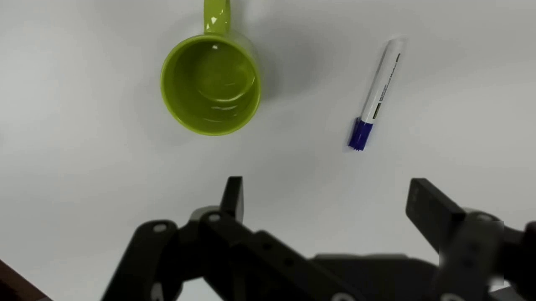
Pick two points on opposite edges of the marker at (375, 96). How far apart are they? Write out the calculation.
Physical span ≈ 13.3 cm
Endpoints: (354, 148), (400, 37)
Apparent span = √((400 - 354)² + (148 - 37)²) = 120 px
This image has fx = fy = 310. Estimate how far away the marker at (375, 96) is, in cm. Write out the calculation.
Distance = focal length × physical span / apparent span = 310 × 13.3 / 120 = 34.4 cm
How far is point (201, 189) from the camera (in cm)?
41.7
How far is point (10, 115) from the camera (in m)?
0.366
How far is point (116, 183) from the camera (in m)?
0.411
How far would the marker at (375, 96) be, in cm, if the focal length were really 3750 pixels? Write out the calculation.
Distance = focal length × physical span / apparent span = 3750 × 13.3 / 120 = 415.6 cm
